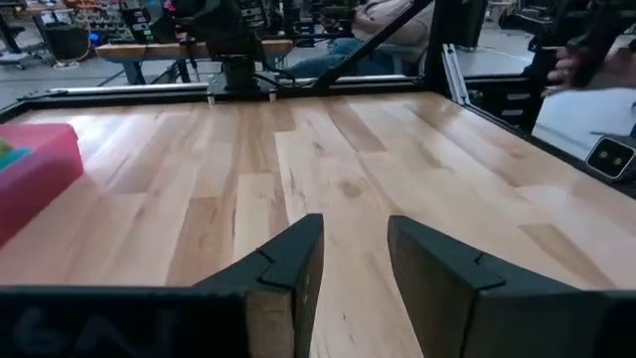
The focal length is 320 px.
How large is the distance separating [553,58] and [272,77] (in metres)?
0.607

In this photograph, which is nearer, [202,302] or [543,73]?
[202,302]

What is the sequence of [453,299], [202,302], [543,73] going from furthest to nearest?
[543,73] → [453,299] → [202,302]

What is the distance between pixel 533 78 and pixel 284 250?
2.700ft

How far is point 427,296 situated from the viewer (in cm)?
8.0

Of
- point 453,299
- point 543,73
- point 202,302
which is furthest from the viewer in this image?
point 543,73

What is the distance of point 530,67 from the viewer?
2.302 ft

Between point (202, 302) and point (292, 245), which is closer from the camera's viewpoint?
point (202, 302)

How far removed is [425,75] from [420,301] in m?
0.756

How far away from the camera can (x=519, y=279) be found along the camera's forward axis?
0.060 metres

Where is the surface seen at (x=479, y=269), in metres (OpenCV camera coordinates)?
(0.032, 0.018, 0.065)

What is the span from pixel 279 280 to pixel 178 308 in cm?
2.7

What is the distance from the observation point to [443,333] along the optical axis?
0.072 m

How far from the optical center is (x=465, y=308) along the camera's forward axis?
2.46 inches

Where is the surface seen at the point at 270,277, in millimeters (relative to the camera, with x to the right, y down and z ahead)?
(-10, 19, 62)

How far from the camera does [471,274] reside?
0.207ft

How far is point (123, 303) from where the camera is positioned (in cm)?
3.5

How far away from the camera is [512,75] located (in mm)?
710

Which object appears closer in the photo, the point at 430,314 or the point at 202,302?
the point at 202,302

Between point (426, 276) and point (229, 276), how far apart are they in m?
0.048

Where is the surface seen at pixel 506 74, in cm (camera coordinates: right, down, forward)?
(41.4, -24.1, 71.2)

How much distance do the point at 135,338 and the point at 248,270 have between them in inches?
1.16

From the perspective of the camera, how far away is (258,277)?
6.2 centimetres
